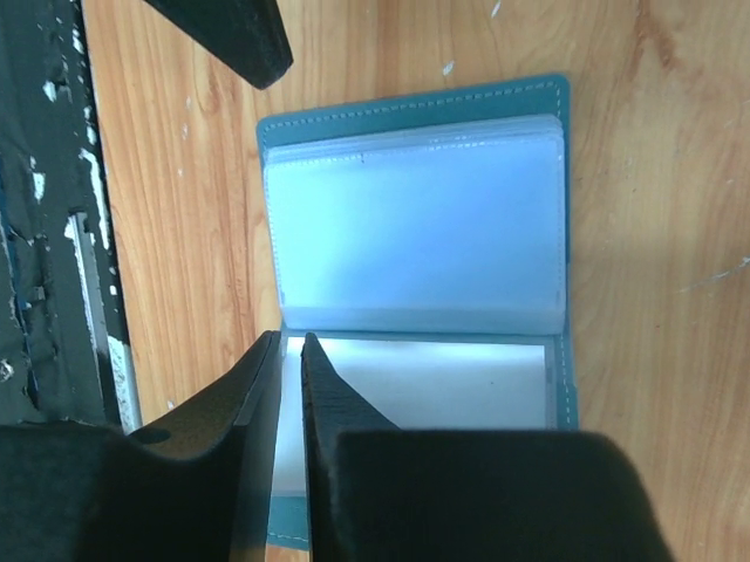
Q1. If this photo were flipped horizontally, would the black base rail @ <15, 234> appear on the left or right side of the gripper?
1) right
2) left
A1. 1)

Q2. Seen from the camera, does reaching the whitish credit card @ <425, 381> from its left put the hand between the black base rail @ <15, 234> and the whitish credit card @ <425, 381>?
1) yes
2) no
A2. 1)

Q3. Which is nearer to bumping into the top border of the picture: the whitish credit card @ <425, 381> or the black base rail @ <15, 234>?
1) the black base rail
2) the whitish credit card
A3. 1)

